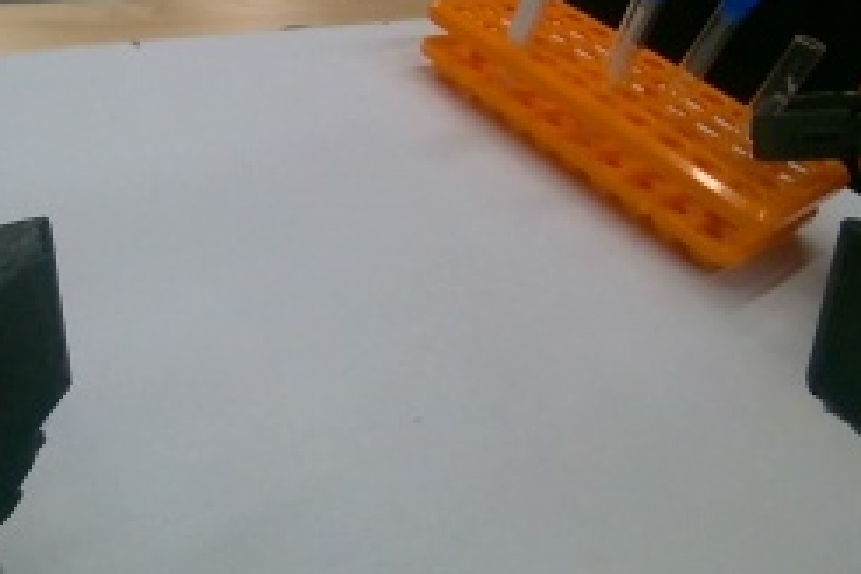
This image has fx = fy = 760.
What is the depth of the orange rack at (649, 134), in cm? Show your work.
True size: about 24.2 cm
Edges: (431, 6), (792, 228)
Size in pixels = sqrt((792 - 431)^2 + (228 - 6)^2) = 424 px
Depth = focal length * true size / size in pixels = 760 * 24.2 / 424 = 43.4 cm
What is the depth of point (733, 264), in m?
0.385
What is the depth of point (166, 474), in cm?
22.9
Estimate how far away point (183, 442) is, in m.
0.239
